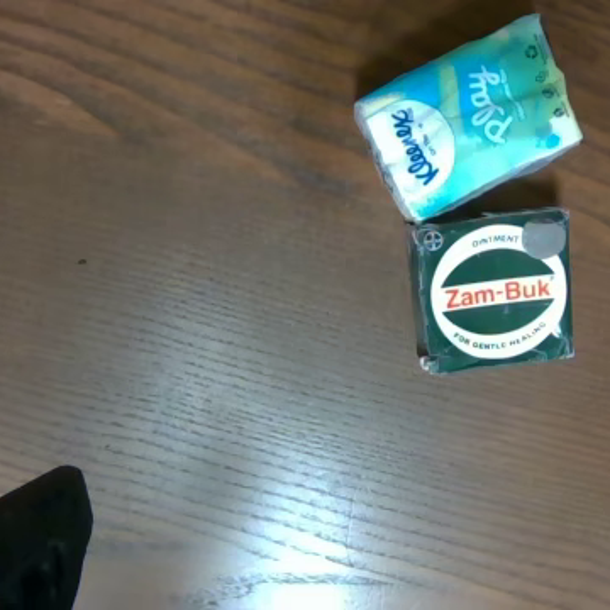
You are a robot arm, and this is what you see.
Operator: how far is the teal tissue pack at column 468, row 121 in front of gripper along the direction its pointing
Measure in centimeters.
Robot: 14.1
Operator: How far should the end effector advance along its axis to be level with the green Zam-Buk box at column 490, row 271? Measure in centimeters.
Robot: 13.6
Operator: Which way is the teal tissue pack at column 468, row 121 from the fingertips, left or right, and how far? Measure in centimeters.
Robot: right 4.4
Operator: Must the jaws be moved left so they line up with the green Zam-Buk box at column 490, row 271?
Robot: No.
